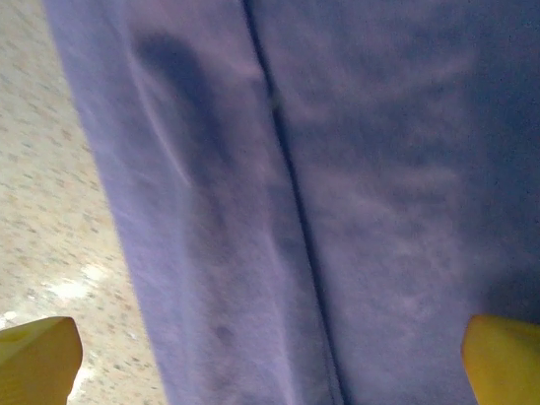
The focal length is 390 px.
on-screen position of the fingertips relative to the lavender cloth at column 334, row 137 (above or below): below
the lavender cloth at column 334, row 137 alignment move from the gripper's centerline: 0.7 in right and 1.5 in up
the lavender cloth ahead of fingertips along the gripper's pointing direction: 1.3 in
